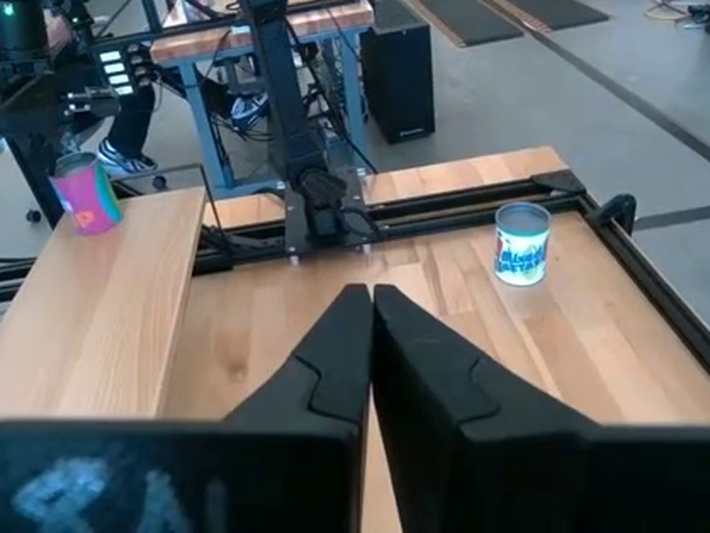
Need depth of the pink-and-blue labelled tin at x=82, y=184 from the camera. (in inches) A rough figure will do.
approximately 25 inches
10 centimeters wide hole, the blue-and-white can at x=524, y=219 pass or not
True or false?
true
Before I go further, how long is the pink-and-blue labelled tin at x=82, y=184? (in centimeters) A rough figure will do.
approximately 10 centimeters
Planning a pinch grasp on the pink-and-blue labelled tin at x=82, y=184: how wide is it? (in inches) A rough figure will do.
approximately 2 inches
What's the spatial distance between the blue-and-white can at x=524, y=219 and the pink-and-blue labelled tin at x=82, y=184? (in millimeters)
approximately 534 millimeters
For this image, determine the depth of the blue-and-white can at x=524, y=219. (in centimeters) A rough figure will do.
approximately 68 centimeters
